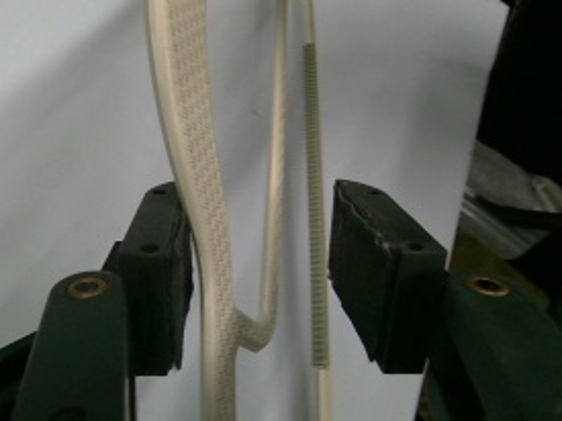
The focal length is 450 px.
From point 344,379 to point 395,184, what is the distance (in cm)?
10.9

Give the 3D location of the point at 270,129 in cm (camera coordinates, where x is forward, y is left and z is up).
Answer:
(21.9, 0.6, 4.0)

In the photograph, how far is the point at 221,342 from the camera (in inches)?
3.00

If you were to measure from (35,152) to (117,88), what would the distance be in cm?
4.8

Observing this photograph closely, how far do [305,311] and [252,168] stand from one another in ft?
0.22

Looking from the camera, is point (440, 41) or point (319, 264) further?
point (440, 41)

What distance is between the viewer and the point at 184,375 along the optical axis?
0.15 meters

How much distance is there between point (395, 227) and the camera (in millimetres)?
87

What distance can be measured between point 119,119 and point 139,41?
49 millimetres

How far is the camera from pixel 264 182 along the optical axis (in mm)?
203

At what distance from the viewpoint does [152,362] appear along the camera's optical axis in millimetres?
78

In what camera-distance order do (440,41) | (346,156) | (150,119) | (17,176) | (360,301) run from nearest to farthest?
(360,301)
(17,176)
(150,119)
(346,156)
(440,41)

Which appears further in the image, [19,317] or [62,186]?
[62,186]

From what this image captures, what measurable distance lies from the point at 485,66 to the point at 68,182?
31.2 cm

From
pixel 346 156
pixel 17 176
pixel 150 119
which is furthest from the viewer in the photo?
pixel 346 156

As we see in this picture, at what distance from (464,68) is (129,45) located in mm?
240

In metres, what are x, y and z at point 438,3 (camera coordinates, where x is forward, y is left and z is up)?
(0.364, -0.122, 0.163)

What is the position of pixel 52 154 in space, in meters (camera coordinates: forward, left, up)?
(0.162, 0.088, 0.022)

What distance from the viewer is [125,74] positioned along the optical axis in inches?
7.70

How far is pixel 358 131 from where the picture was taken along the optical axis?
249 millimetres

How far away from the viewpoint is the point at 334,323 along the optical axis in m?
0.18

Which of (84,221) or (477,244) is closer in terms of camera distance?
(84,221)

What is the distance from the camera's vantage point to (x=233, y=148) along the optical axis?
204 millimetres
